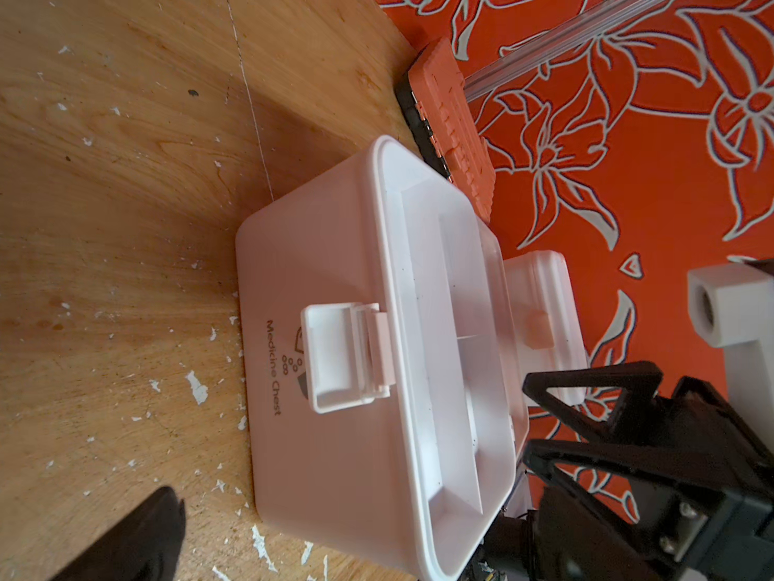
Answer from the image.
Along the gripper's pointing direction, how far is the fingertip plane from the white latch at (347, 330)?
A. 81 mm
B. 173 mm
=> A
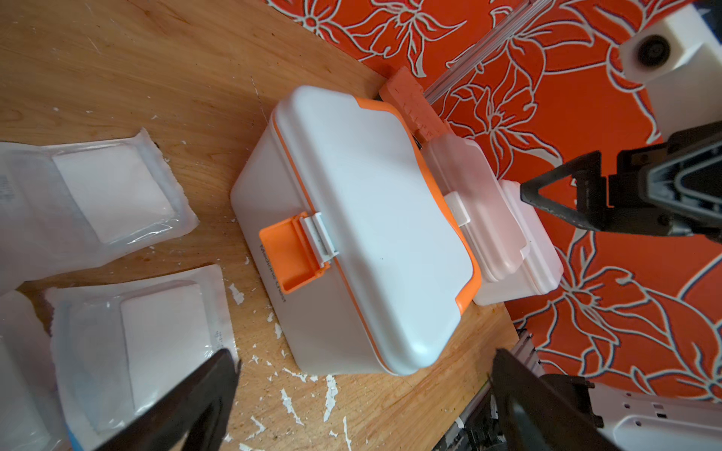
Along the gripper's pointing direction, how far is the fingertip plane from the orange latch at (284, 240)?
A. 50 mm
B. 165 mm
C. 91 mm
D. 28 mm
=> C
